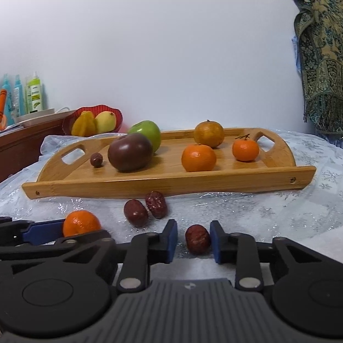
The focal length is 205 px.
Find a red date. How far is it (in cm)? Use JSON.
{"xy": [198, 239], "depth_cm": 12.7}
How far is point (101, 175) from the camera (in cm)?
27.6
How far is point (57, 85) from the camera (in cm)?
72.1
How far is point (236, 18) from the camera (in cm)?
60.7
